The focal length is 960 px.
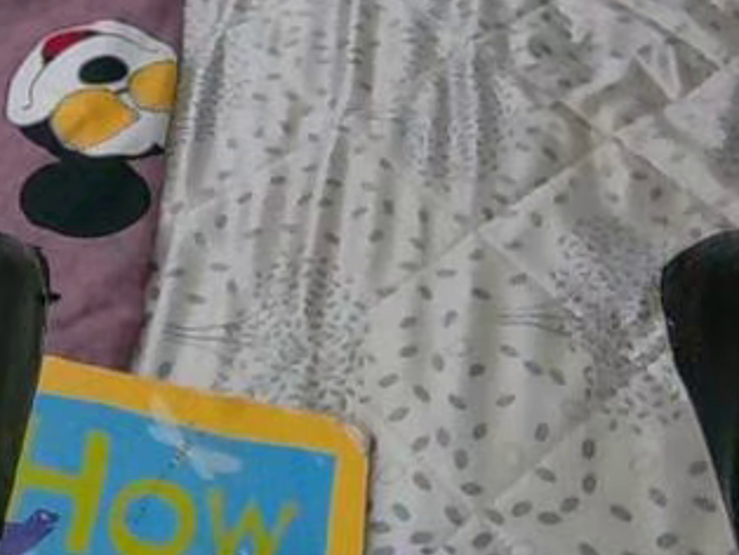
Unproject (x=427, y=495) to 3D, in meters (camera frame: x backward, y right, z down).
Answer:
(-0.380, 0.021, 0.083)

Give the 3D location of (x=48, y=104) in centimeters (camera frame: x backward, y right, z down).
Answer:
(-45.3, -15.6, -8.3)

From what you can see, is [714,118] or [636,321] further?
[714,118]

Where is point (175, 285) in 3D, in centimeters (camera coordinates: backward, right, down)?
(-42.6, -8.7, 0.4)

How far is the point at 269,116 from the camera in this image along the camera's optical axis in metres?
0.487

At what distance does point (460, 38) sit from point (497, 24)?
0.026 meters

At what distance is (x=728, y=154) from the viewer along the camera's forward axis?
49.1 cm

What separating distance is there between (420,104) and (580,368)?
163mm

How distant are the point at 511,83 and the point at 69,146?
0.756 feet

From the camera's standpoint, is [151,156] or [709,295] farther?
[151,156]

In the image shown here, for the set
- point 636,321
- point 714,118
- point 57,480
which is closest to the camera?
point 57,480

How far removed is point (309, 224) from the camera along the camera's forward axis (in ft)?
1.474

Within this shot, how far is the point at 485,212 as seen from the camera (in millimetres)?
461

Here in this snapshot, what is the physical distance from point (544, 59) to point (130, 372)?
0.280 metres

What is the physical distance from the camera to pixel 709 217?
1.535 ft

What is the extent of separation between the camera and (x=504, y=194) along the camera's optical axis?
1.532 feet

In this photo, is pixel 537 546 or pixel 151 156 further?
pixel 151 156

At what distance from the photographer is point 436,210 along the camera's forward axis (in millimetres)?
459

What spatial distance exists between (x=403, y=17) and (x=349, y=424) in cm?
25.4

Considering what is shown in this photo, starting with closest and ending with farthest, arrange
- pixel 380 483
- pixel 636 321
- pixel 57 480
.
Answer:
pixel 57 480, pixel 380 483, pixel 636 321

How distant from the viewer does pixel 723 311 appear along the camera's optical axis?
0.315 feet

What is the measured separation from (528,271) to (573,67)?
14.2 centimetres

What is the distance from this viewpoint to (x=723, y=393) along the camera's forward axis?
0.098 metres
